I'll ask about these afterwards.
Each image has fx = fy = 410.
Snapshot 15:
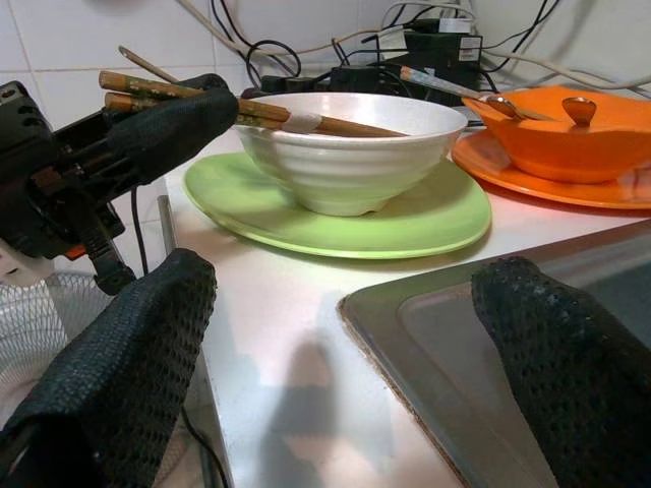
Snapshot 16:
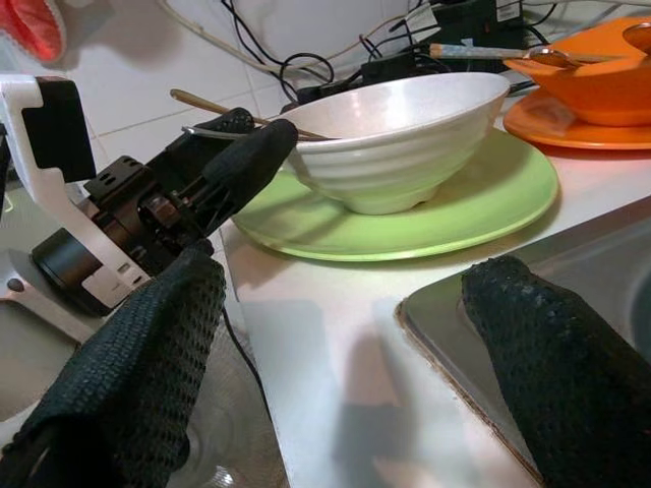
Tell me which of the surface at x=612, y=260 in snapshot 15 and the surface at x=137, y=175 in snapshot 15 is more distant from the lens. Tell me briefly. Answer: The surface at x=612, y=260 in snapshot 15, by depth.
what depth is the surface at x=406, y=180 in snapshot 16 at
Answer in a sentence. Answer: The depth is 0.221 meters.
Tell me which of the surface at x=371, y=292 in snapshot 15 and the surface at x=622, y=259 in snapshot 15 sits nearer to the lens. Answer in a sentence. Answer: I'd say the surface at x=371, y=292 in snapshot 15.
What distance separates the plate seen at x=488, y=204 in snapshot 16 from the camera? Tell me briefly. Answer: Roughly 0.234 meters.
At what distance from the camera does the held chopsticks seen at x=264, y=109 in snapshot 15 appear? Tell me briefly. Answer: Estimated at 0.213 meters.
